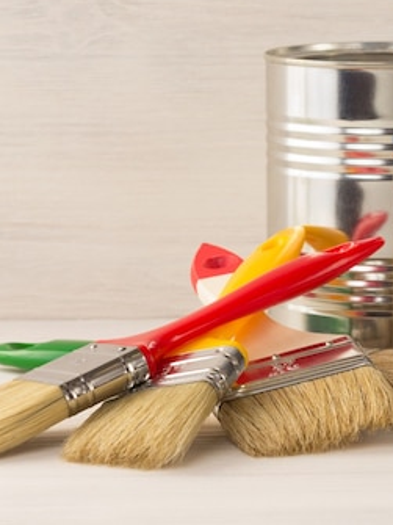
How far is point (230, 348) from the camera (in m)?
1.017
